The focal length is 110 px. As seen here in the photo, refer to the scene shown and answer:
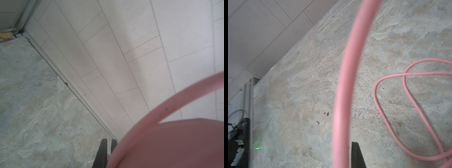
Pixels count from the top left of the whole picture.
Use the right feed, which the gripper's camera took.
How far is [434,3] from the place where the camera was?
8.35 inches

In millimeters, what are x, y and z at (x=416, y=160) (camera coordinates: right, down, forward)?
(96, 90, 123)

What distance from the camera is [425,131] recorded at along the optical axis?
0.130 meters

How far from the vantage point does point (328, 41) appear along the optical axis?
1.161ft

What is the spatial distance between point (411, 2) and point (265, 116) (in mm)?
478

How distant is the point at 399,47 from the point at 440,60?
7.3 centimetres

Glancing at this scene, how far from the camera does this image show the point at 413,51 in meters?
0.189

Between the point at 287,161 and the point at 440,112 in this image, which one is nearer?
the point at 440,112

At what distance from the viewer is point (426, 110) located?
14.0cm

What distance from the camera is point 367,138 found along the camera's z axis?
164mm

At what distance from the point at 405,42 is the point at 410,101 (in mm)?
118

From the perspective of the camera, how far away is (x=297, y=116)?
27.0cm

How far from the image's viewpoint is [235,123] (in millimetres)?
394

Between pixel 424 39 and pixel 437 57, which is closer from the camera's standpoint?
pixel 437 57

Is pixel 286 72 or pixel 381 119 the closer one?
pixel 381 119

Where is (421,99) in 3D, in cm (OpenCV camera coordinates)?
(12.2, 2.2, 14.8)
